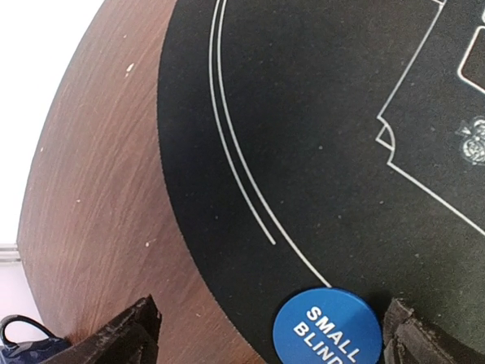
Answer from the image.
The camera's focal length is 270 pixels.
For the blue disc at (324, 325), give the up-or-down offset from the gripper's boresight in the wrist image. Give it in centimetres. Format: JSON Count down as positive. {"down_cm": 1.2}
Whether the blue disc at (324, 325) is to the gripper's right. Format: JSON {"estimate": true}
